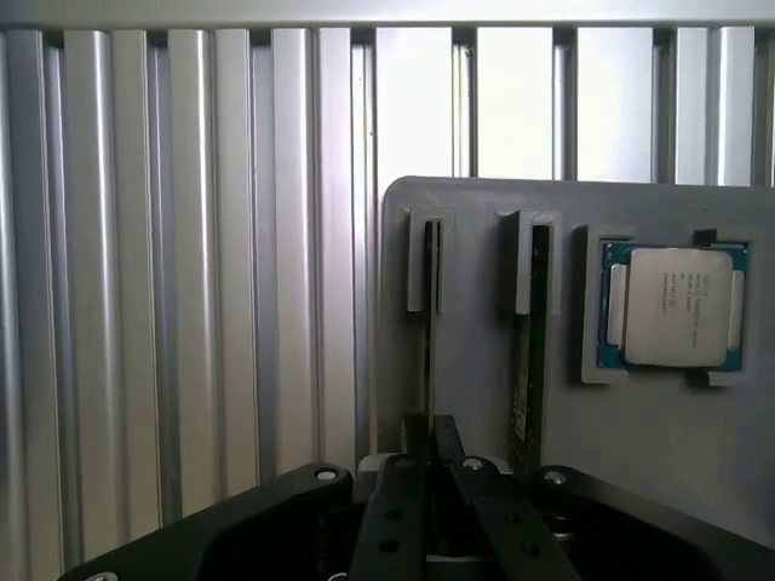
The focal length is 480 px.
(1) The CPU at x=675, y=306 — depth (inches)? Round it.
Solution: The CPU at x=675, y=306 sits about 7 in away.
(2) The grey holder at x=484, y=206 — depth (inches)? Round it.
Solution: The grey holder at x=484, y=206 sits about 7 in away.
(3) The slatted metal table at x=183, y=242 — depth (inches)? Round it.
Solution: The slatted metal table at x=183, y=242 sits about 7 in away.
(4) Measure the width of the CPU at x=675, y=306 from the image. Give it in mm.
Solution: It measures about 52 mm.
